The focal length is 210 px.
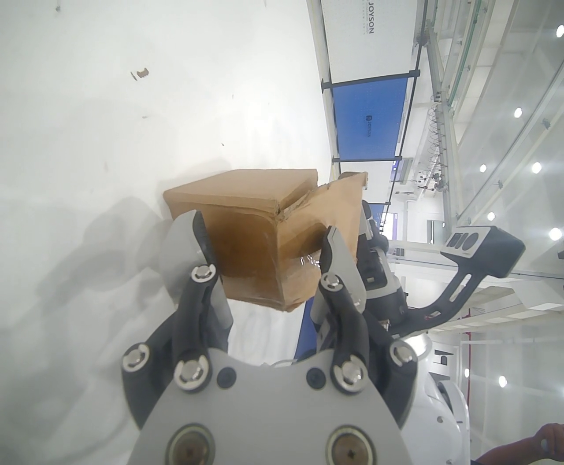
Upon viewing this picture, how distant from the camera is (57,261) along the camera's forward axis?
0.285 ft

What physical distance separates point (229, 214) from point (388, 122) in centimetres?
373.7

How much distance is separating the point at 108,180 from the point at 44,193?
0.027 meters

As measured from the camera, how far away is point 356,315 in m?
0.075

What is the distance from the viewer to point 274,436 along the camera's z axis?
49 millimetres

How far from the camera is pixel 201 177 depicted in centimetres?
16.3

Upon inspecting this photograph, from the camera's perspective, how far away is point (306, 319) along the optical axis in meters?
0.536

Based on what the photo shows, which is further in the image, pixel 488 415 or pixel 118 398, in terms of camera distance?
pixel 488 415

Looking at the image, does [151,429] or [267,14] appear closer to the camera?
[151,429]

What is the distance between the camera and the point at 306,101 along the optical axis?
385 mm

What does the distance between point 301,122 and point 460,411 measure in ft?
1.433

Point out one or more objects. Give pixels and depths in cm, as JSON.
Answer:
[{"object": "tiny brown scrap", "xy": [141, 74], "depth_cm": 11.1}]

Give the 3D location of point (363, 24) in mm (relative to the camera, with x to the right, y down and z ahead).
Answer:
(977, -2262, 2138)

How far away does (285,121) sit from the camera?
30.3cm

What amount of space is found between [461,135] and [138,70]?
8.260 meters

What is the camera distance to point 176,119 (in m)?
0.136

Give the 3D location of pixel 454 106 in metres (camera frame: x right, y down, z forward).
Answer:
(4.736, -3.314, 5.192)

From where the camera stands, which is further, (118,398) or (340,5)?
(340,5)
